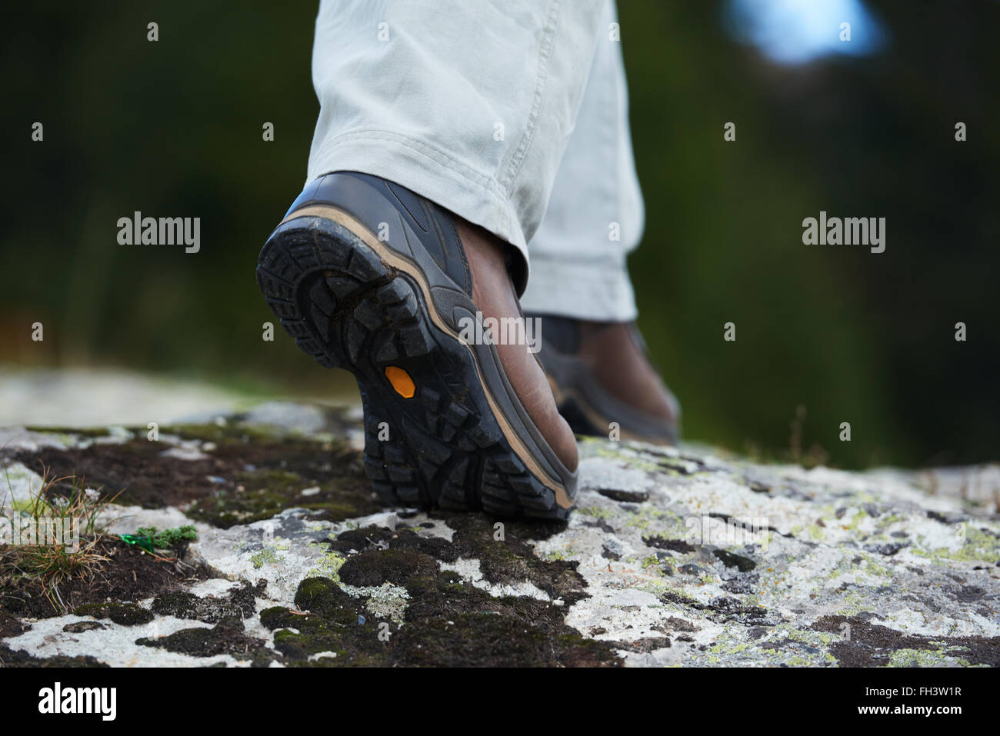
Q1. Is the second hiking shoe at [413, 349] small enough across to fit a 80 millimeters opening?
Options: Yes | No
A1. No

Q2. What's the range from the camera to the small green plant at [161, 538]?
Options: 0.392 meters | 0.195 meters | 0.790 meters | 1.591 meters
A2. 0.790 meters

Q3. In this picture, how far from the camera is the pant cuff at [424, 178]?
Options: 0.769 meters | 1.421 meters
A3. 0.769 meters

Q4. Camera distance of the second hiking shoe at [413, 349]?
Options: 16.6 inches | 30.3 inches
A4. 30.3 inches

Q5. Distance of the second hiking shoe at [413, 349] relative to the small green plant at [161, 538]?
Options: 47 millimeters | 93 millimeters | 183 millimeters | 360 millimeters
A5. 183 millimeters

